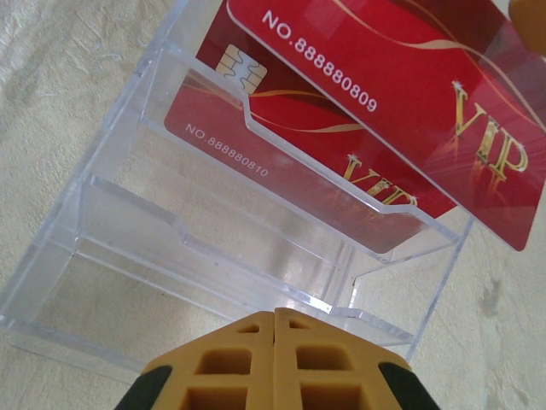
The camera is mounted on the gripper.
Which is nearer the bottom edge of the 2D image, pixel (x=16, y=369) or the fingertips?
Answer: Pixel (x=16, y=369) is closer to the bottom edge than the fingertips.
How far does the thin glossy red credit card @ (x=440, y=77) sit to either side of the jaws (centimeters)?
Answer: For the fingers to line up with the thin glossy red credit card @ (x=440, y=77), the hand should shift 4.1 cm right.
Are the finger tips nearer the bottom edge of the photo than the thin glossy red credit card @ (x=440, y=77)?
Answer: Yes.
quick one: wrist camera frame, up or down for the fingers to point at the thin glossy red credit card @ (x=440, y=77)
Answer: Seen from the hand camera, aiming at the thin glossy red credit card @ (x=440, y=77) calls for a shift up.
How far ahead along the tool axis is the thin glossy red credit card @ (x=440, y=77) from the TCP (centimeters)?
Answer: To be level with the thin glossy red credit card @ (x=440, y=77), the gripper must still advance 1.7 cm.
